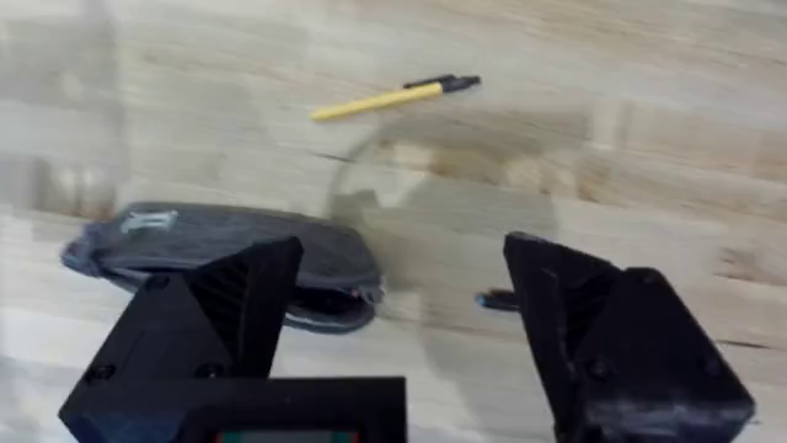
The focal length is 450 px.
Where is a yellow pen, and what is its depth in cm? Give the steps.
Location: (440, 85)
Endpoints: (311, 113), (479, 77)
Size in the image = sqrt((479 - 311)^2 + (113 - 77)^2) = 172 px
Real size: about 14.4 cm
Depth = focal length * real size / size in the image = 450 * 14.4 / 172 = 37.7 cm
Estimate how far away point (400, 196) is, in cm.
39.0
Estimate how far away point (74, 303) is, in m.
0.398
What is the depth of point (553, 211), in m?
0.392
